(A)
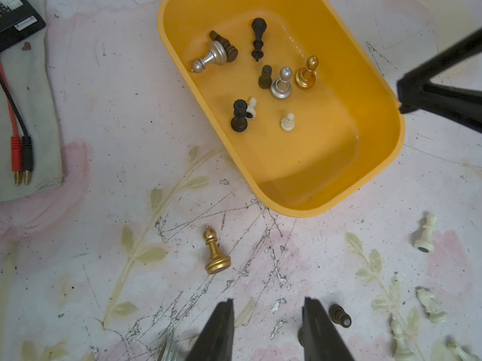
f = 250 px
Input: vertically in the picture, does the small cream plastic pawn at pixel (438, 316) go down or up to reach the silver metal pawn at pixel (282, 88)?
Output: up
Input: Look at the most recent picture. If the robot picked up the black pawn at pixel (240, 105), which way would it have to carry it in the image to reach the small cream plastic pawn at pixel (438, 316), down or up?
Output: down
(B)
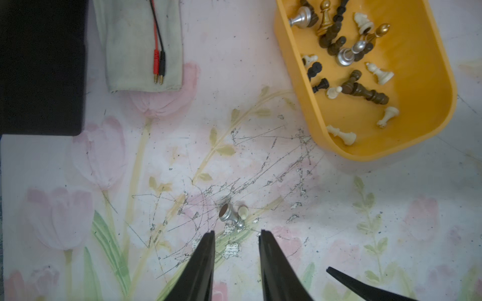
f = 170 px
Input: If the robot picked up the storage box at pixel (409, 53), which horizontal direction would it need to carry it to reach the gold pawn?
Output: left
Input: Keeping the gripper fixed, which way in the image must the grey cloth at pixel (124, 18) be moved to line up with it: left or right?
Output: right
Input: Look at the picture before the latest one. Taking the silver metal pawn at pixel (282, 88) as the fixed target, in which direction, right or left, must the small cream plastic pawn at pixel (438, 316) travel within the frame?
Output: left
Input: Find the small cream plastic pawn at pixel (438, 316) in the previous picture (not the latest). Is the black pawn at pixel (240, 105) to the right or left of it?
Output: left
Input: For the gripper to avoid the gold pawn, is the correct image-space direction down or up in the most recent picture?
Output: down
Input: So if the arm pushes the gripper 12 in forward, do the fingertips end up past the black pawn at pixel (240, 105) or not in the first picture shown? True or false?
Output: true
